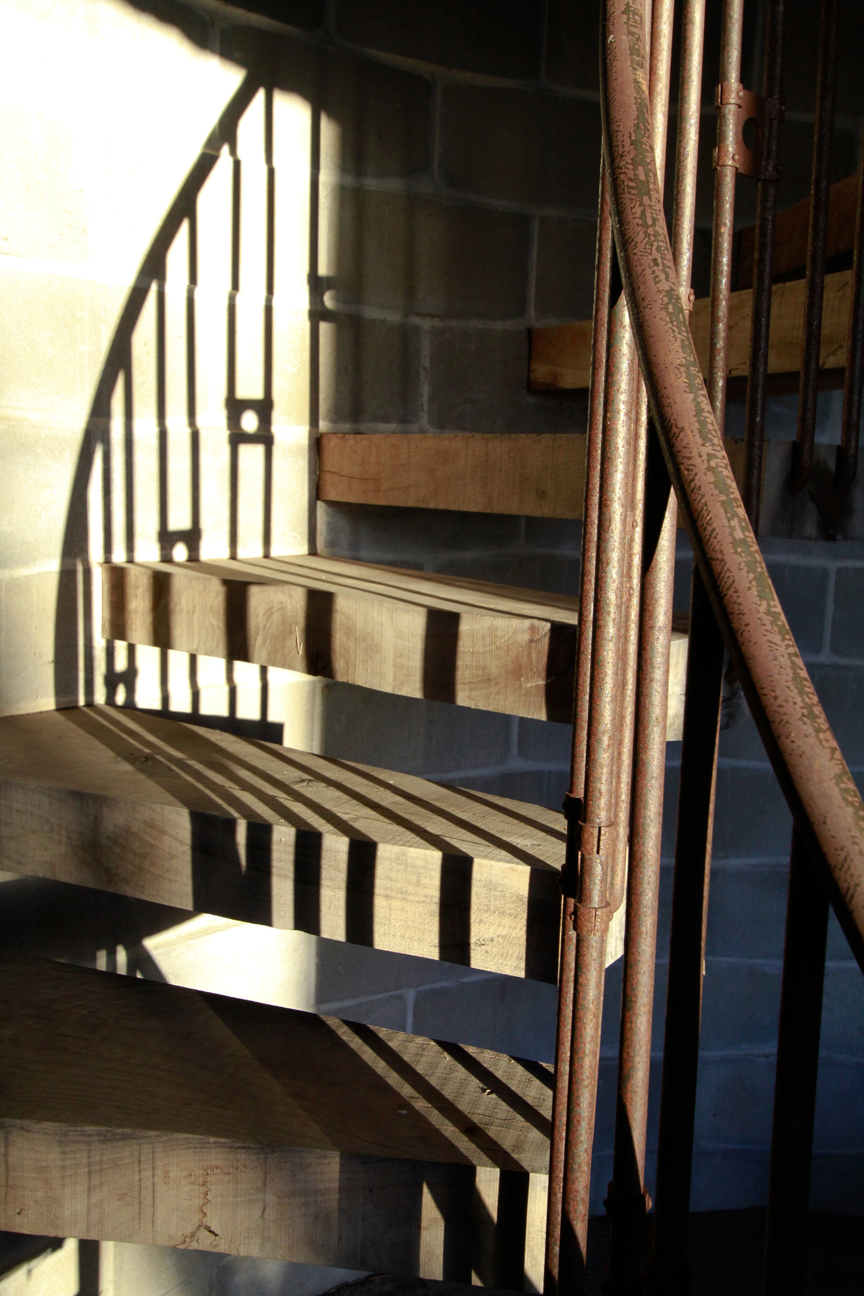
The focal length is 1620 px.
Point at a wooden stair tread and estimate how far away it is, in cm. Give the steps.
Location: (362, 627)
Edges: (102, 586), (683, 674)
Size in pixels = √((683 - 102)² + (674 - 586)²) = 588 px
True size ≈ 72.5 cm
Distance = focal length × true size / size in pixels = 1620 × 72.5 / 588 = 199.7 cm
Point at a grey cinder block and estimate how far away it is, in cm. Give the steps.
Location: (424, 255)
Edges: (328, 235), (525, 274)
Size in pixels = √((525 - 328)² + (274 - 235)²) = 201 px
True size ≈ 32.8 cm
Distance = focal length × true size / size in pixels = 1620 × 32.8 / 201 = 264.4 cm
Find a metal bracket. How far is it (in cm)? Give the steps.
Location: (741, 117)
Edges: (740, 82), (756, 179)
Size in pixels = √((756 - 740)² + (179 - 82)²) = 98 px
True size ≈ 11.1 cm
Distance = focal length × true size / size in pixels = 1620 × 11.1 / 98 = 183.5 cm
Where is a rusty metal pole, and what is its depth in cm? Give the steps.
Location: (597, 801)
Edges: (574, 1291), (621, 303)
Size in pixels = √((621 - 574)² + (1291 - 303)²) = 989 px
True size ≈ 96.3 cm
Distance = focal length × true size / size in pixels = 1620 × 96.3 / 989 = 157.7 cm
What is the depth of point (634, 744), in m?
1.60
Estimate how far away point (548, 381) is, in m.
2.75
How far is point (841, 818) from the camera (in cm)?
121.2
